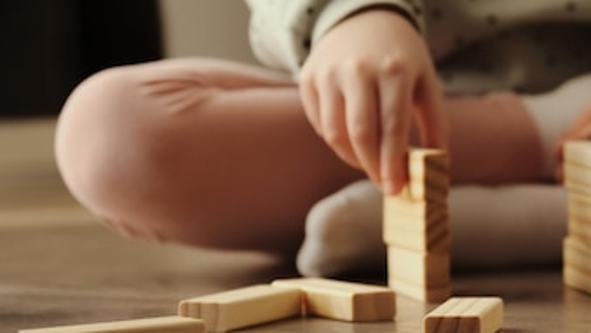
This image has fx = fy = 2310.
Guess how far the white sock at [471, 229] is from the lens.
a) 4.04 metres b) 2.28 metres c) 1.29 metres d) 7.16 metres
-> c) 1.29 metres
